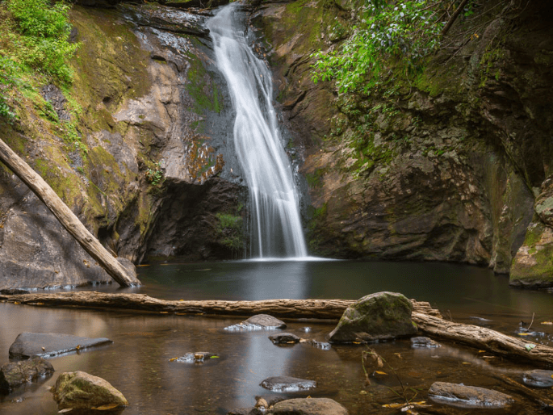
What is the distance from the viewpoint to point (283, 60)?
58.1 ft

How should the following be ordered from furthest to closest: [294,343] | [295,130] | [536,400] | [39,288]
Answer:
[295,130] → [39,288] → [294,343] → [536,400]

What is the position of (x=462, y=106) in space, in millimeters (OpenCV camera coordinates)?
(4479, -2423, 10600)

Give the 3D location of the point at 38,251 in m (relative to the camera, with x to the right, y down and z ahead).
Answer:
(-4.40, 0.81, 8.00)

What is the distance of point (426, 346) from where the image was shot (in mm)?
3945

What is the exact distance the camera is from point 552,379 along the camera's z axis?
9.58 feet

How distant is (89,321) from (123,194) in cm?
577

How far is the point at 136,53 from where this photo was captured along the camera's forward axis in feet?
47.6

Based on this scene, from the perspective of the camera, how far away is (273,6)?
64.3 ft

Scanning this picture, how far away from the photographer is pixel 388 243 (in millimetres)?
13137

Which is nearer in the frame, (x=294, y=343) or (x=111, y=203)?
(x=294, y=343)

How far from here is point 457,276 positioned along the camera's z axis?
9625mm

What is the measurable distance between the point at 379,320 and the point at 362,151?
32.5 ft

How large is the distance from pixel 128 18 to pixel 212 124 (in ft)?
17.2

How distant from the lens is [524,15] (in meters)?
7.69

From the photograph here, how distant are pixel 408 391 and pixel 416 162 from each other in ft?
33.5

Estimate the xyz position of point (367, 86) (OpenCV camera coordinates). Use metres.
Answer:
(2.00, -2.65, 9.64)

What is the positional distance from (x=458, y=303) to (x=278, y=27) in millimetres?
15316

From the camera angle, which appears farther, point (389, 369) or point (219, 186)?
point (219, 186)

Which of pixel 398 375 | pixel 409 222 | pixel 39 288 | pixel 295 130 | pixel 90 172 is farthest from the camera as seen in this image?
pixel 295 130

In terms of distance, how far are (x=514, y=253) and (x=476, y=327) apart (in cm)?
643

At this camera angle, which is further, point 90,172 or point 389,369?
point 90,172

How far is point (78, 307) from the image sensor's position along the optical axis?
626 cm
